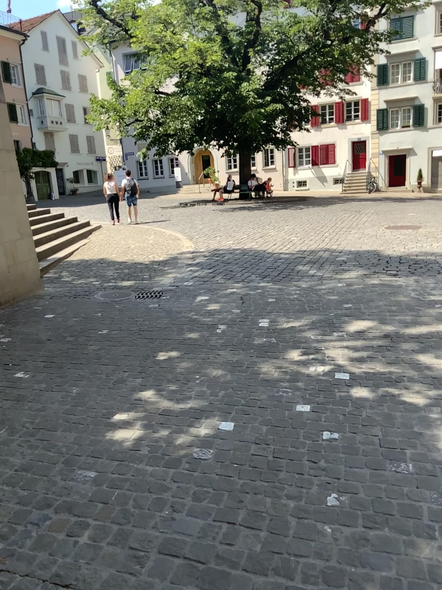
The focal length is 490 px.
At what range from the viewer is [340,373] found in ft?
11.6

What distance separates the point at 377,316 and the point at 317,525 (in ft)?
10.2

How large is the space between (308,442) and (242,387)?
816mm

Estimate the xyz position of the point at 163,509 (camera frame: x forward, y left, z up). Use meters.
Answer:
(2.12, 0.25, -0.93)

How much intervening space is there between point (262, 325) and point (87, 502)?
108 inches

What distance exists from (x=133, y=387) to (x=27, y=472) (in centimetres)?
105

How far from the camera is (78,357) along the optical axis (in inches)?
159

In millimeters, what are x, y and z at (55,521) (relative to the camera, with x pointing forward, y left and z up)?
(2084, 710, -968)

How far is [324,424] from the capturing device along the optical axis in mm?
2809

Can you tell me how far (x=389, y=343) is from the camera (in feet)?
13.4

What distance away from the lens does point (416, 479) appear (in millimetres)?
2266

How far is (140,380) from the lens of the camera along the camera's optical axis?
11.5 ft

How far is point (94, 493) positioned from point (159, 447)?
45 centimetres

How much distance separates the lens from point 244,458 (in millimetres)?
2484

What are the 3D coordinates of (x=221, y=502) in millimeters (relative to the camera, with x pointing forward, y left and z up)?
(2148, 4, -917)

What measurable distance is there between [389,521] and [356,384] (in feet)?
4.55

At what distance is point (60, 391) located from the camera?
338cm

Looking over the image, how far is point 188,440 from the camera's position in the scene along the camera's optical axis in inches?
105
